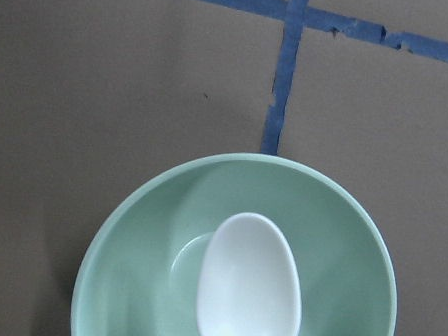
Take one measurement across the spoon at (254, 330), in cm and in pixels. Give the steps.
True size ≈ 3.5 cm
Edges: (198, 330), (299, 330)
Size in pixels = 299 − 198 = 101 px
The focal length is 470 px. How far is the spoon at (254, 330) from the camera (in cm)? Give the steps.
Distance from the camera = focal length × true size / size in pixels = 470 × 3.5 / 101 = 16.3 cm
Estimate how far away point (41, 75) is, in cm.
22.0
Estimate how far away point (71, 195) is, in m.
0.23
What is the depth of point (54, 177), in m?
0.23
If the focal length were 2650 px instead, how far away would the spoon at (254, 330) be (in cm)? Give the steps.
Distance from the camera = focal length × true size / size in pixels = 2650 × 3.5 / 101 = 91.8 cm
